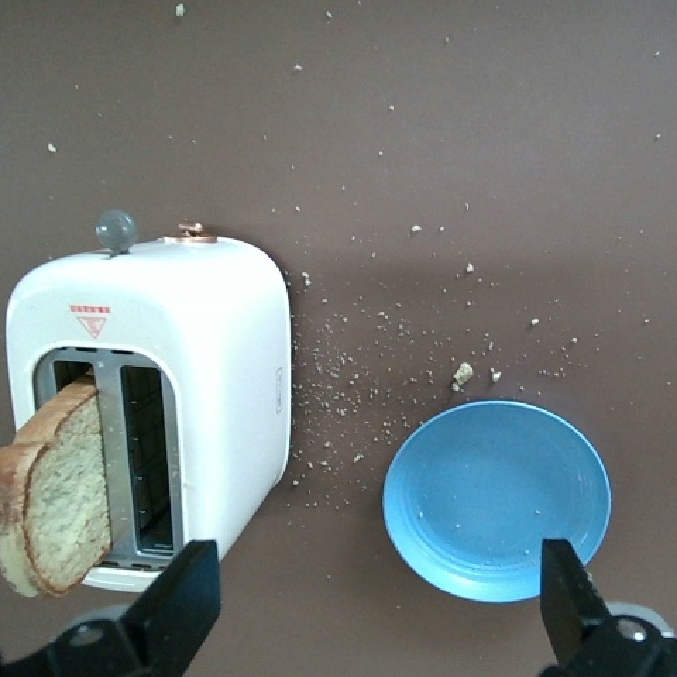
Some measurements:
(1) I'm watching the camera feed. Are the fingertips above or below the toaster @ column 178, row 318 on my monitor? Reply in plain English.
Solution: In the image, the fingertips are below the toaster @ column 178, row 318.
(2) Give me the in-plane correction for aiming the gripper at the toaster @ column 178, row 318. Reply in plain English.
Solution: Move 0.125 m left and 0.064 m up.
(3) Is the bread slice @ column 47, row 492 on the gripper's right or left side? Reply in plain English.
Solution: Left, that's it.
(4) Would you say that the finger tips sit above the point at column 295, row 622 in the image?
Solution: Yes.
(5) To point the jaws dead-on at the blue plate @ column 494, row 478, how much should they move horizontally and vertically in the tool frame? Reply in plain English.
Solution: The alignment correction needed for the blue plate @ column 494, row 478 in the end effector's frame is 0.080 m right and 0.087 m down.
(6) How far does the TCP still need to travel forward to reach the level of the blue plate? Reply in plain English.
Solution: 0.321 m.
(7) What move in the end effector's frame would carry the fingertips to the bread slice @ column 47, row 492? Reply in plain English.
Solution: You'd move 0.186 m left, 0.027 m down and 0.121 m forward.
